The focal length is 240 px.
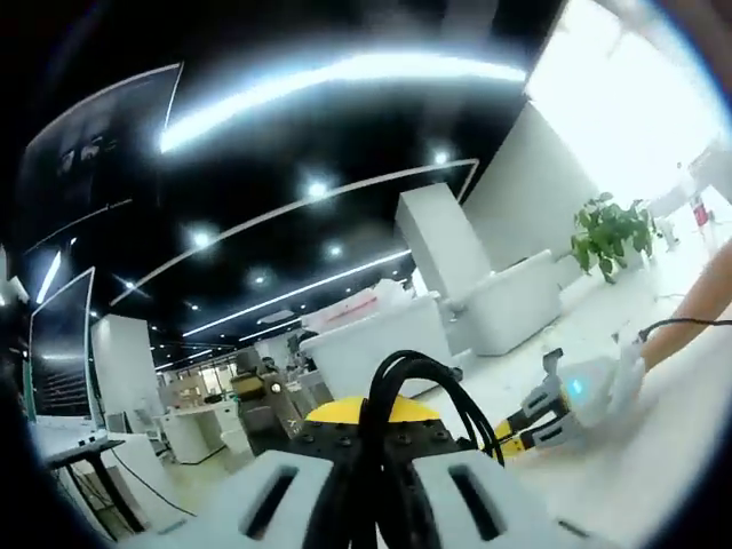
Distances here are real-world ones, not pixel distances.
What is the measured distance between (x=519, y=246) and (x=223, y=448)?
504.9 centimetres

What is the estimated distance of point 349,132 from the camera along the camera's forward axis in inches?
86.71

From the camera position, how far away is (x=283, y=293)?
197.28 inches

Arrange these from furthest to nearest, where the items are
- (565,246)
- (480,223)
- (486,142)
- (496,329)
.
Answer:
(480,223) > (486,142) > (565,246) > (496,329)

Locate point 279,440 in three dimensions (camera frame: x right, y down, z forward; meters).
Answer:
(-0.088, 0.151, 0.175)

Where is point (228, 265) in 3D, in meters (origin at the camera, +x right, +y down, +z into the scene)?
(-2.450, -0.217, 3.528)

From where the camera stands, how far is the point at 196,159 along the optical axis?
1691mm

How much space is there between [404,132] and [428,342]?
2.55 meters

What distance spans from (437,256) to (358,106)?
2.00 m

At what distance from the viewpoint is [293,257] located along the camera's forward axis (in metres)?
4.14

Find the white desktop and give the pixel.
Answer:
(674, 447)

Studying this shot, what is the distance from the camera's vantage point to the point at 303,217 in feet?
10.78

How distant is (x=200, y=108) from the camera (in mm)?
1155

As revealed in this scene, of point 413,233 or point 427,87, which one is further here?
point 413,233

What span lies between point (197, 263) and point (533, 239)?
5100 mm

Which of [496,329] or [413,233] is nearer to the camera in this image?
[496,329]

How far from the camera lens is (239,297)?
14.908 feet

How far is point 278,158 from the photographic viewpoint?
2203 mm
